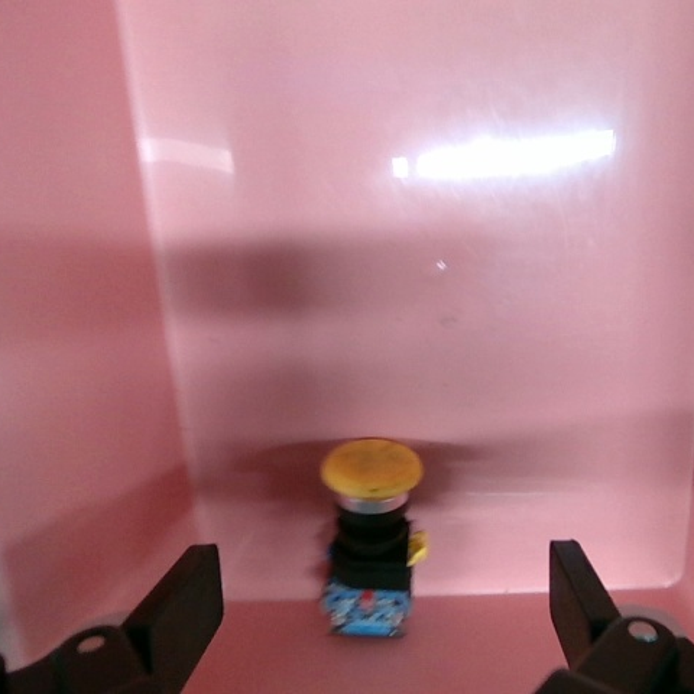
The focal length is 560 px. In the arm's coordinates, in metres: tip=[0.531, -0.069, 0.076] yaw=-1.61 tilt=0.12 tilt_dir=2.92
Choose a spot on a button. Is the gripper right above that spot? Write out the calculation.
Button: pixel (372, 537)
Going straight down, the gripper lands at: (396, 471)
Gap right in the image ≈ -0.010 m
Gap up in the image ≈ -0.025 m
Image right, in the arm's axes = (cos(yaw), sin(yaw)) = (cos(-1.61), sin(-1.61)) = (-0.039, -0.999)
Image up, in the arm's axes = (-sin(yaw), cos(yaw)) = (0.999, -0.039)
Move = gap right × image right + gap up × image up = -0.010 × (-0.039, -0.999) + (-0.025) × (0.999, -0.039) = (-0.025, 0.011) m
New position = tip + move = (0.531, -0.069) + (-0.025, 0.011) = (0.506, -0.058) m
Length of the move = √((-0.025)² + 0.011²) = 0.027 m
Lined up (within 0.02 m)? 0.027 ≥ 0.02, so no
